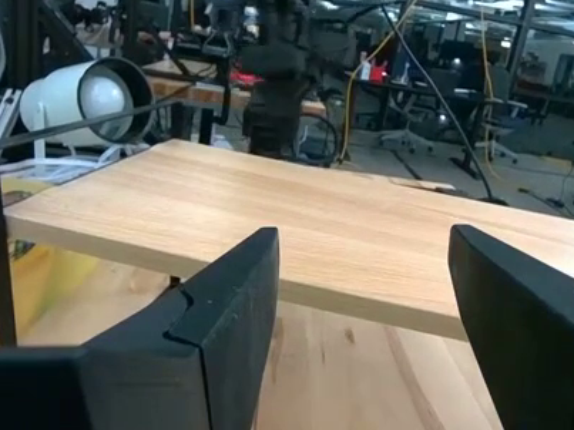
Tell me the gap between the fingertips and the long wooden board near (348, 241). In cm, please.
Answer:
~16.4 centimeters
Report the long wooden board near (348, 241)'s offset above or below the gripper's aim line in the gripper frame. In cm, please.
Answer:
down 7.6 centimeters
